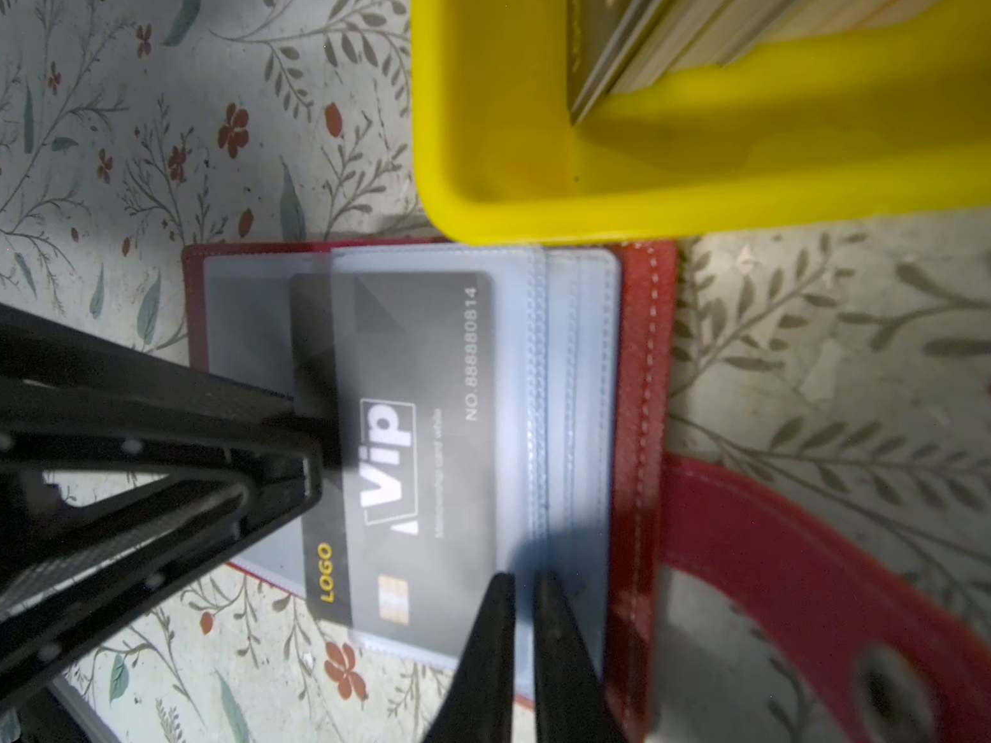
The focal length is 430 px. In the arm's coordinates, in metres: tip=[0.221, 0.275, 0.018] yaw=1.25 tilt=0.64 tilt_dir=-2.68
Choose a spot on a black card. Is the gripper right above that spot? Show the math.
Black card: at (404, 529)
Spot straight below the gripper: (521, 595)
Gap right in the image ≈ -0.029 m
Gap up in the image ≈ 0.010 m
Image right, in the arm's axes = (cos(yaw), sin(yaw)) = (cos(1.25), sin(1.25)) = (0.315, 0.949)
Image up, in the arm's axes = (-sin(yaw), cos(yaw)) = (-0.949, 0.315)
Move = gap right × image right + gap up × image up = -0.029 × (0.315, 0.949) + 0.010 × (-0.949, 0.315) = (-0.019, -0.024) m
Target = tip + move = (0.221, 0.275) + (-0.019, -0.024) = (0.202, 0.251) m
Distance to move = √((-0.019)² + (-0.024)²) = 0.031 m
Lined up (within 0.02 m)? 0.031 ≥ 0.02, so no
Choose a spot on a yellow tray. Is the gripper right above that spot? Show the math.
Yellow tray: at (990, 102)
Spot straight below the gripper: (521, 595)
Gap right in the image ≈ 0.075 m
Gap up in the image ≈ 0.086 m
Image right, in the arm's axes = (cos(yaw), sin(yaw)) = (cos(1.25), sin(1.25)) = (0.315, 0.949)
Image up, in the arm's axes = (-sin(yaw), cos(yaw)) = (-0.949, 0.315)
Move = gap right × image right + gap up × image up = 0.075 × (0.315, 0.949) + 0.086 × (-0.949, 0.315) = (-0.058, 0.098) m
Target = tip + move = (0.221, 0.275) + (-0.058, 0.098) = (0.163, 0.373) m
Distance to move = √((-0.058)² + 0.098²) = 0.114 m
Lined up (within 0.02 m)? 0.114 ≥ 0.02, so no
